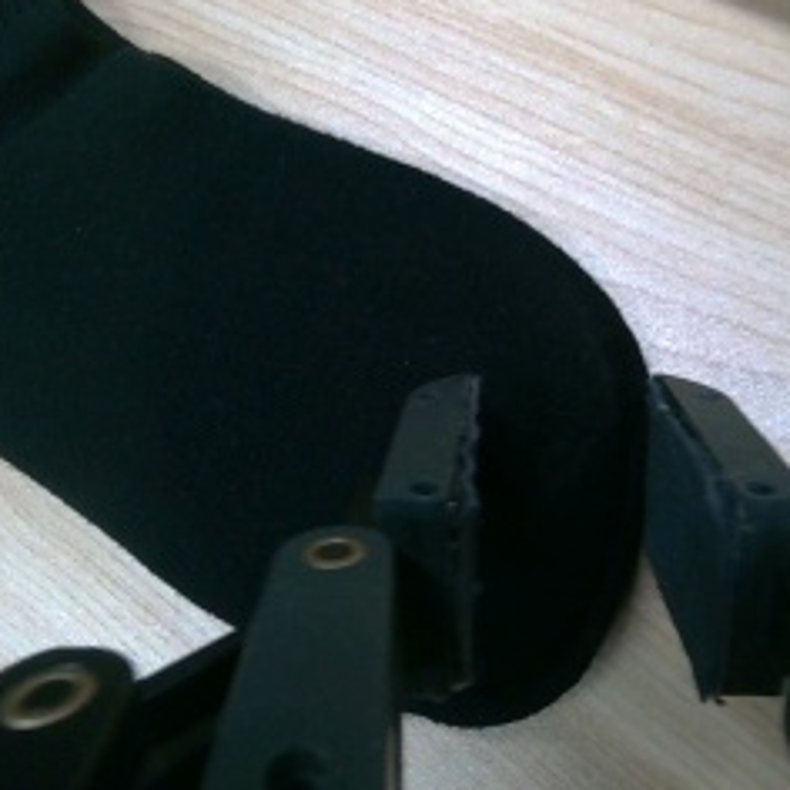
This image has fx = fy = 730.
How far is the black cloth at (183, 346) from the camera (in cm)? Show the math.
Actual size ~ 7.8 cm
Endpoints: (97, 521), (293, 126)
Apparent size = sqrt((293 - 97)**2 + (521 - 126)**2) = 441 px
Distance from the camera = focal length * actual size / apparent size = 730 * 7.8 / 441 = 12.9 cm
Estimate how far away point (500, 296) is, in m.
0.107
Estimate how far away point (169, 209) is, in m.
0.134
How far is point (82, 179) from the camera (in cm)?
14.4
